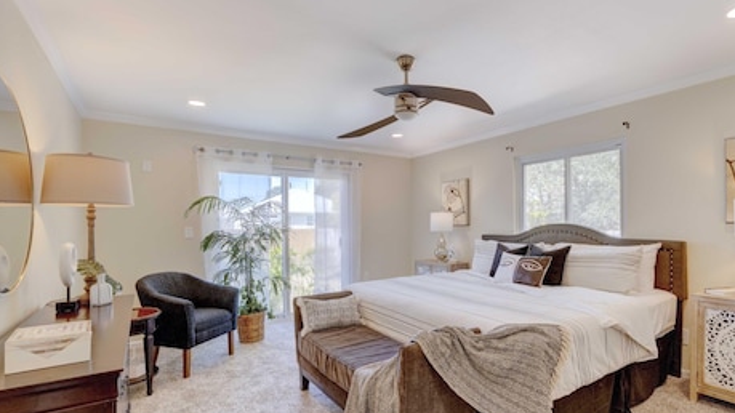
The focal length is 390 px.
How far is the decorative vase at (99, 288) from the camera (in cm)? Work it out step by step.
Endpoints: (101, 273), (101, 306)
Real size ~ 19.1 cm
Size in the image = 306 - 273 = 33 px
Depth = focal length * real size / size in the image = 390 * 19.1 / 33 = 225.7 cm
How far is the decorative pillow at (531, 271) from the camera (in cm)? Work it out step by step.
Endpoints: (513, 271), (547, 271)
Real size ~ 29.8 cm
Size in the image = 547 - 513 = 34 px
Depth = focal length * real size / size in the image = 390 * 29.8 / 34 = 341.8 cm
